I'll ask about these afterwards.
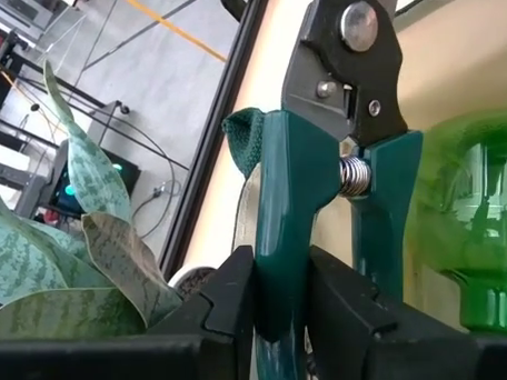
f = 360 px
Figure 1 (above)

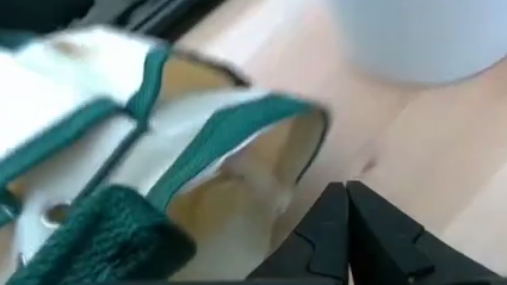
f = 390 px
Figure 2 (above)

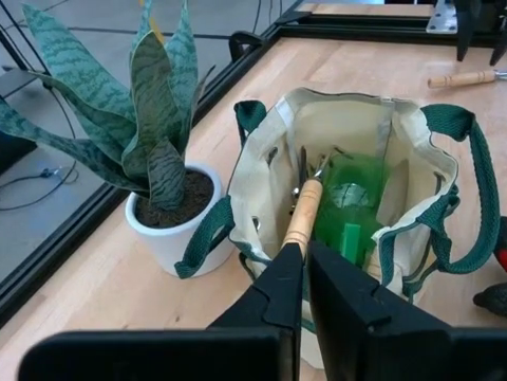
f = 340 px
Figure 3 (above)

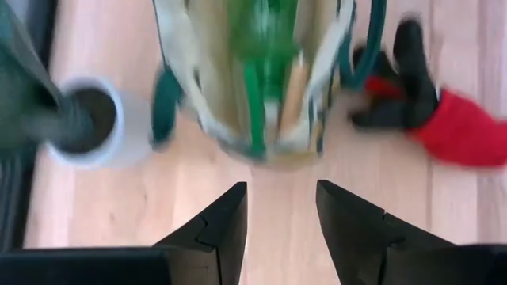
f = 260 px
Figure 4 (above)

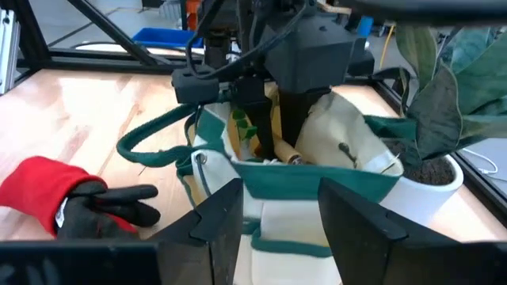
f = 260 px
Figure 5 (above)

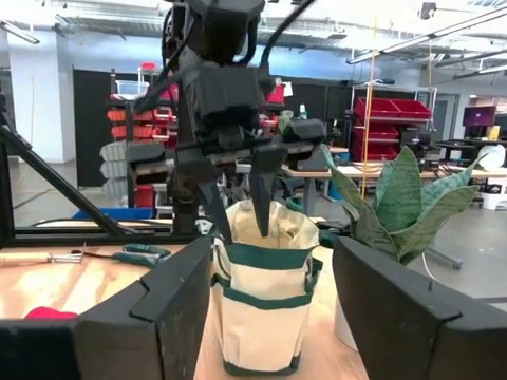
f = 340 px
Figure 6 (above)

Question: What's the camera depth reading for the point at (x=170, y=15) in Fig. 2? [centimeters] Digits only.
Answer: 26.9

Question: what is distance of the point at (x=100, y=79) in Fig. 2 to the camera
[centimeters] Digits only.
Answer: 13.2

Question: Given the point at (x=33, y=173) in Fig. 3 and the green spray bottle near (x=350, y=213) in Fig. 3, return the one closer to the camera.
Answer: green spray bottle near (x=350, y=213) in Fig. 3

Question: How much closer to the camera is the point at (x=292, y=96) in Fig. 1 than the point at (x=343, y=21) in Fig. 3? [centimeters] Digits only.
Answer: 58.8

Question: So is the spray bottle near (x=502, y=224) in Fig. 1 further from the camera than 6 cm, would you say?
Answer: Yep.

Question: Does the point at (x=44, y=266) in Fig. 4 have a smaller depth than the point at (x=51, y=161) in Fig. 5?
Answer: Yep.

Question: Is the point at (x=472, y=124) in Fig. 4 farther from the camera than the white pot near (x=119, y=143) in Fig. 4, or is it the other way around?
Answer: white pot near (x=119, y=143) in Fig. 4

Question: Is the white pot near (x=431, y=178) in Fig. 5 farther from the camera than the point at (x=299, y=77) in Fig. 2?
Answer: Yep.

